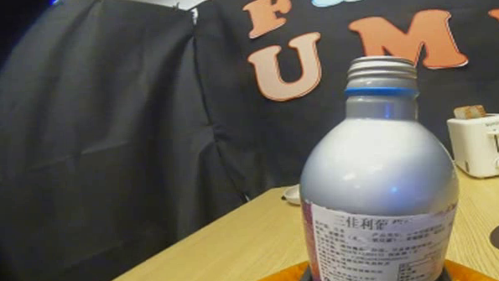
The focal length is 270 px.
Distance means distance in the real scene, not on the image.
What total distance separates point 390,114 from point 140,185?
42.88 inches

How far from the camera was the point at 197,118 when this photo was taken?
122.6 cm

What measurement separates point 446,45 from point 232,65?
34.75 inches

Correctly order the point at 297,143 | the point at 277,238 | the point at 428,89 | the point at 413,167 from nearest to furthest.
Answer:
the point at 413,167 < the point at 277,238 < the point at 428,89 < the point at 297,143

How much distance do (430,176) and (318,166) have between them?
4.2cm

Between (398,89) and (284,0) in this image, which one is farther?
(284,0)

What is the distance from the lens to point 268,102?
1129 millimetres

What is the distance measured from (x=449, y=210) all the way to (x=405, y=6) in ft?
3.381

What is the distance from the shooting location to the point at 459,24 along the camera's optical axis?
26.63 inches

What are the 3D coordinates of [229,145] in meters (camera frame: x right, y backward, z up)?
(-0.092, -1.229, -0.023)

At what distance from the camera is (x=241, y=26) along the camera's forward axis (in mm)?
1179

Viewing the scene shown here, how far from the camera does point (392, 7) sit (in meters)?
0.810

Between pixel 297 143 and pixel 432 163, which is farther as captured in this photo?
pixel 297 143

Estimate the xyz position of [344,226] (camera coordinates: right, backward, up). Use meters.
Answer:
(0.032, -0.087, -0.035)

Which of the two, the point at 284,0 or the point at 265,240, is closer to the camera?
the point at 265,240

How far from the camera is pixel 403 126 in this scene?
0.089 m

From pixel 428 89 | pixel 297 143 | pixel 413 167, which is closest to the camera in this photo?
pixel 413 167

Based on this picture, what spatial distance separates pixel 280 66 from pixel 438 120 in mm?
651

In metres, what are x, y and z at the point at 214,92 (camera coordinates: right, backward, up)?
(-0.175, -1.256, 0.247)

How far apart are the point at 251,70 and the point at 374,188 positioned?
3.748ft

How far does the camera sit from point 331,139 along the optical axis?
10.3 cm

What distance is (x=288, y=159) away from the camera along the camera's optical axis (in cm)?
111.2

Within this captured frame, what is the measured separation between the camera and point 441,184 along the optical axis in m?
0.077
